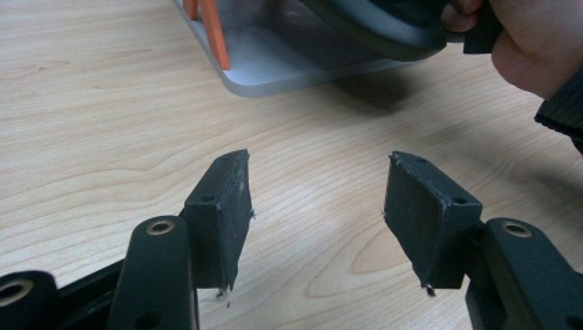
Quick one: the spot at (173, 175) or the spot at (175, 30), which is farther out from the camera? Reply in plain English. The spot at (175, 30), I'd say.
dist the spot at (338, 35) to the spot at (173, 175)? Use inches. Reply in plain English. I'd say 9.7 inches.
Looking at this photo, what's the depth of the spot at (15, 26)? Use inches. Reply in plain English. 12.0 inches, roughly.
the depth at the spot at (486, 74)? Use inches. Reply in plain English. Looks like 12.8 inches.
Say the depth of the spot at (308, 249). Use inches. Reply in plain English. 6.6 inches from the camera.
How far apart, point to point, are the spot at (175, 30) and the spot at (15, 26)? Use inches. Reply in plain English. Roughly 6.1 inches.
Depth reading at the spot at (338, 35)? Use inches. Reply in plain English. Its depth is about 13.2 inches.
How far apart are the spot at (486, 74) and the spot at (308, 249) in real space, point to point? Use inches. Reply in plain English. ~11.7 inches
